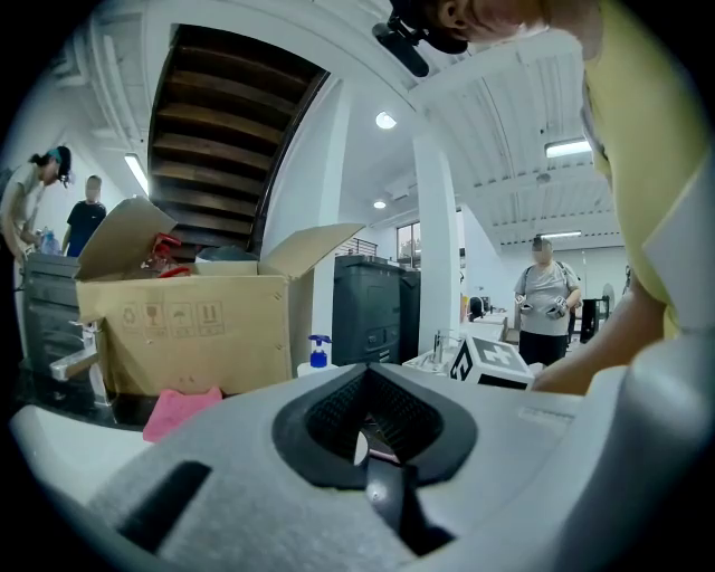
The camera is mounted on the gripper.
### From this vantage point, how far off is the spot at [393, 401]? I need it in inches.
roughly 3 inches

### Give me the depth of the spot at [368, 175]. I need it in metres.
roughly 4.23 metres

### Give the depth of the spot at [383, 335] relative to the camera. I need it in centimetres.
roughly 101 centimetres

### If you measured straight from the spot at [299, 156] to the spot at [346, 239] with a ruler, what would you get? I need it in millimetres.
roughly 1232 millimetres

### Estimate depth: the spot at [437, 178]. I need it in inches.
roughly 45 inches

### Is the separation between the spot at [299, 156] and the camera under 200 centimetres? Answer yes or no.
yes

